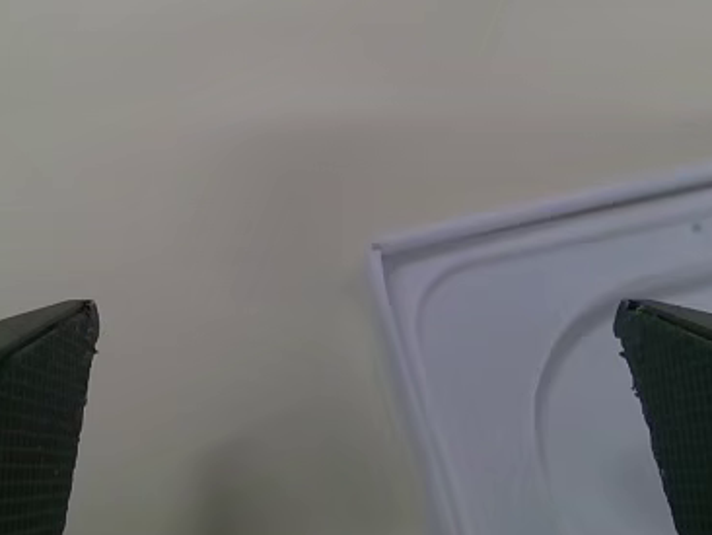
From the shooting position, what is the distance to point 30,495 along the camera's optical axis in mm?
74

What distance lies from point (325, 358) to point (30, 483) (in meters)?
0.076

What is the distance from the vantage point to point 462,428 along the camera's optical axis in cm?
14.5

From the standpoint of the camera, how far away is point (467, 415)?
146 millimetres

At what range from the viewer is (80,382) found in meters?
0.093

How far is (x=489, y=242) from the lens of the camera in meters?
0.159

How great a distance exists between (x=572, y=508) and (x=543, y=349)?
0.030 meters

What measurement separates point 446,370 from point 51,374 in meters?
0.084

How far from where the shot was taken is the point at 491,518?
0.459 feet

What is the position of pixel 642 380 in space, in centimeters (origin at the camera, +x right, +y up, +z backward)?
(3.6, -1.4, -9.9)

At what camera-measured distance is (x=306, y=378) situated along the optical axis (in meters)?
0.143

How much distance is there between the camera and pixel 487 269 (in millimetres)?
157

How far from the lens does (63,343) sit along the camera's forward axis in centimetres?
8.7

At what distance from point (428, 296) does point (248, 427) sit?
44 millimetres

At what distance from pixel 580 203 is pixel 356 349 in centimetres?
5.8

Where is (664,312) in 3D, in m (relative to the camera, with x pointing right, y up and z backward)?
(0.037, -0.005, -0.096)

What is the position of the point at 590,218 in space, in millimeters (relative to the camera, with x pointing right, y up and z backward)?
(49, 10, -164)
